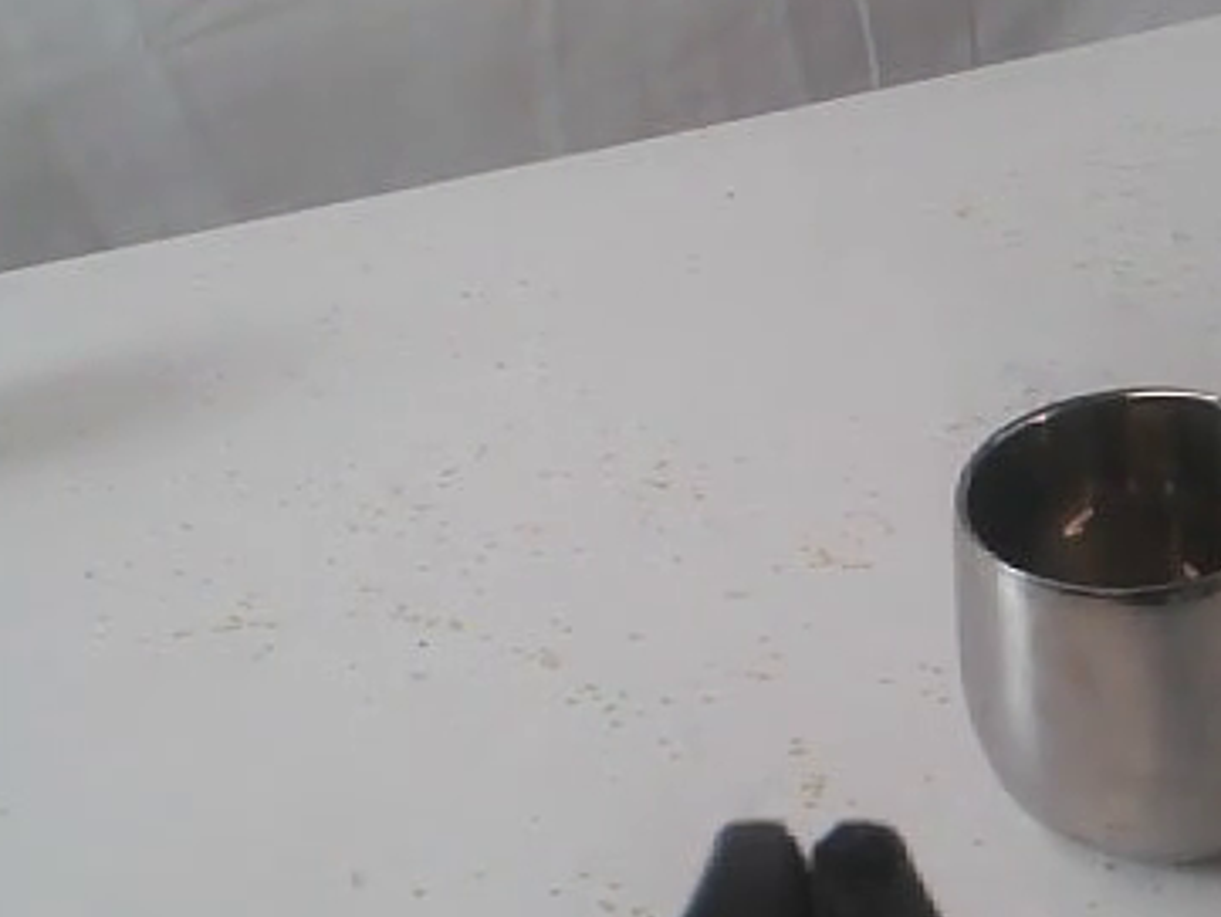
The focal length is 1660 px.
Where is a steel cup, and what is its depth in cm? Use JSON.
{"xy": [1151, 637], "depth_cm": 28.4}
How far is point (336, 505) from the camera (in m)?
0.497
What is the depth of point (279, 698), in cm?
41.9
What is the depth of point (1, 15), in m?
0.736
